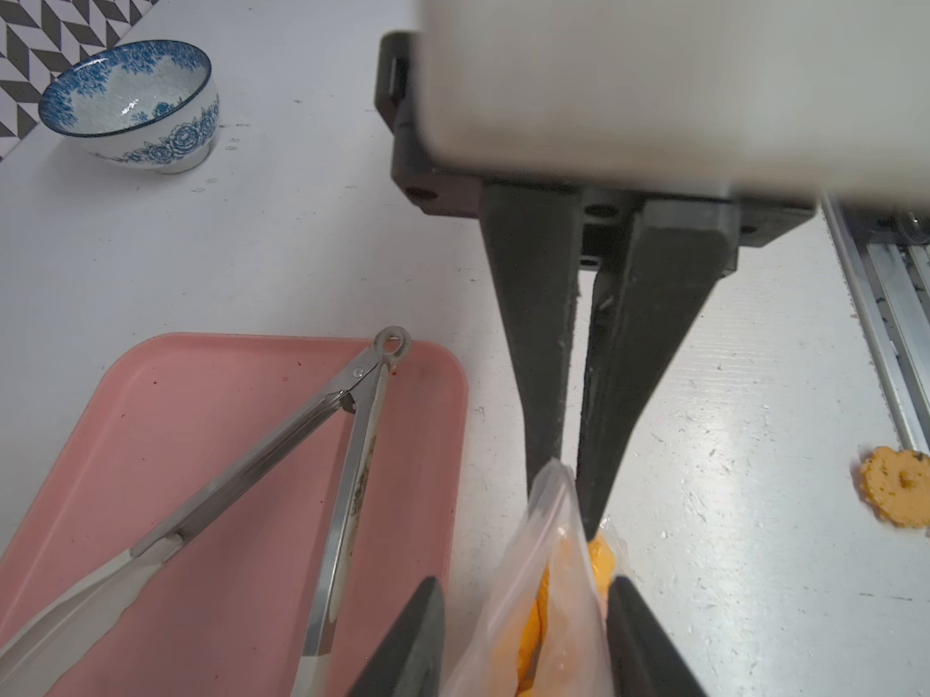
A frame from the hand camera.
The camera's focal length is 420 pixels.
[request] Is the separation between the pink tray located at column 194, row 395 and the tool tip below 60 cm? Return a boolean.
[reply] true
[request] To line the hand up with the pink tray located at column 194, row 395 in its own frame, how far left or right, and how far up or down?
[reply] 19.2 cm left / 5.3 cm down
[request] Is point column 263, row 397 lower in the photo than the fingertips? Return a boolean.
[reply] false
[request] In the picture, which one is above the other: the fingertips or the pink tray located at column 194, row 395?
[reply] the pink tray located at column 194, row 395
